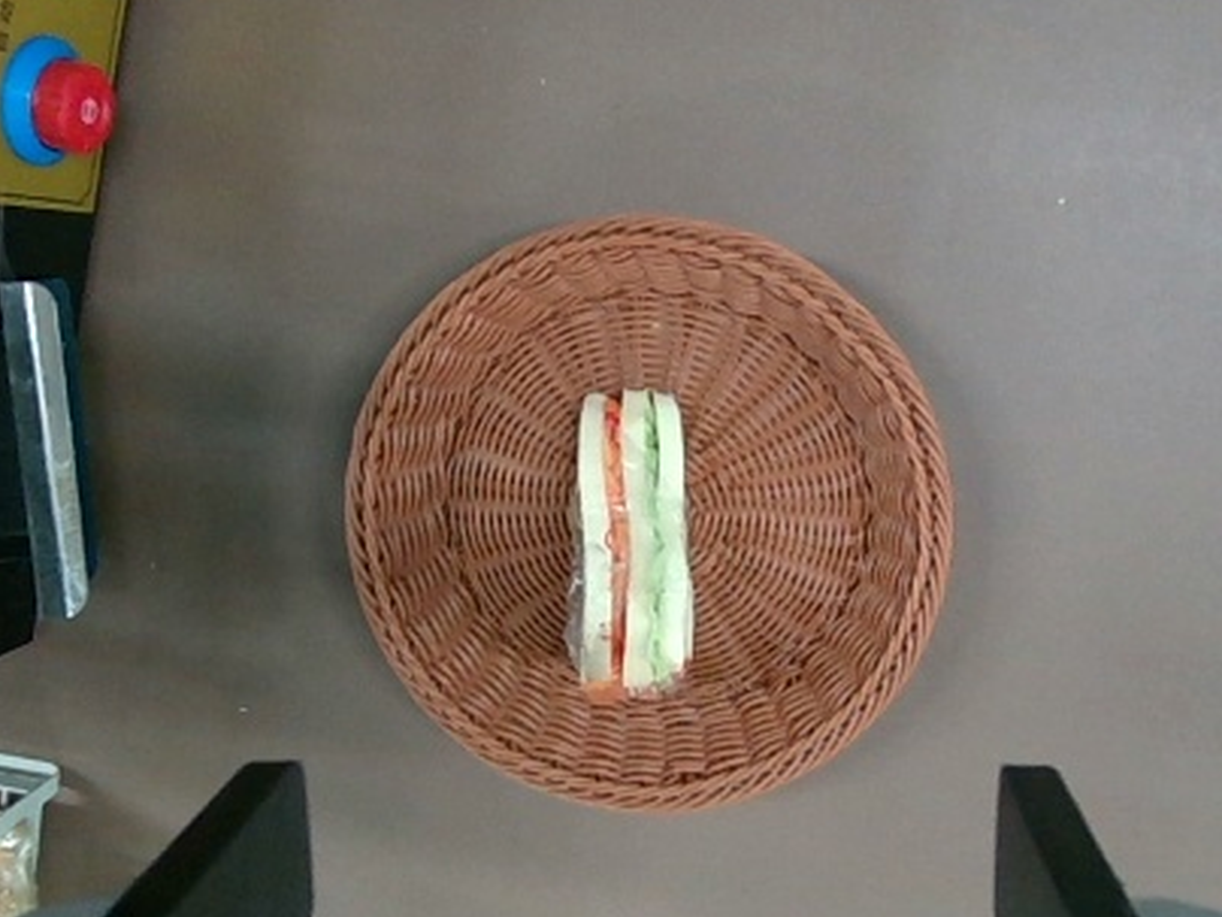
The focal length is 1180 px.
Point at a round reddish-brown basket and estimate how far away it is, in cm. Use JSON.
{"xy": [470, 573], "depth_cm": 61.5}
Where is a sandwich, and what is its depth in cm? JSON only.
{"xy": [633, 543], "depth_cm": 53.6}
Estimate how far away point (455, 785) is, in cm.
64.1
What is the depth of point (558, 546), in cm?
60.9
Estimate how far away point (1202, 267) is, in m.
0.586
